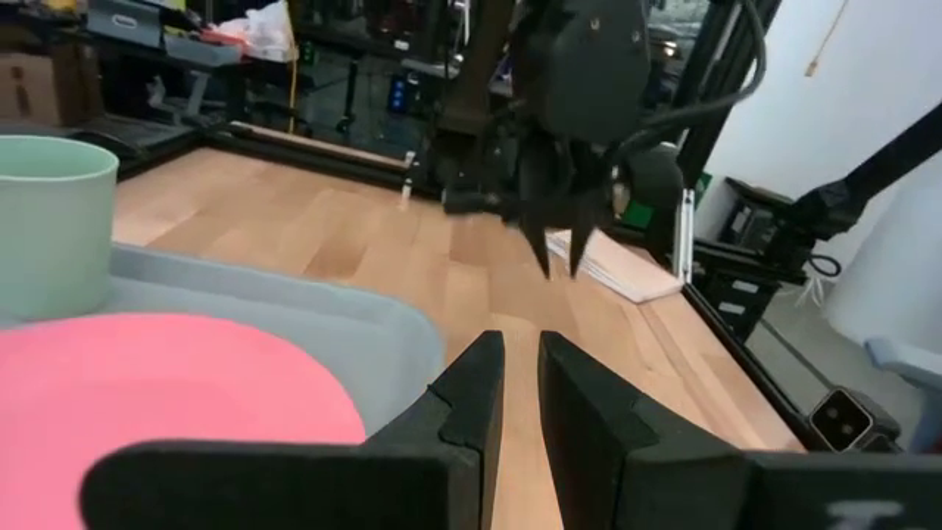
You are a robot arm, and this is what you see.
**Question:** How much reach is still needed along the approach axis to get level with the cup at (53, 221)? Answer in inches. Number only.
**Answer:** 7.5

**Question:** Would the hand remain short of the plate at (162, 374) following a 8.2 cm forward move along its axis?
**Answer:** yes

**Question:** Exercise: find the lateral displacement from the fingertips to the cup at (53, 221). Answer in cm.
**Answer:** left by 27.5

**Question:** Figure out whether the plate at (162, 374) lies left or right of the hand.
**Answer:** left

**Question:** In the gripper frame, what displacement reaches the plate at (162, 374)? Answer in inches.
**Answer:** left by 8.4, down by 4.4, forward by 6.6

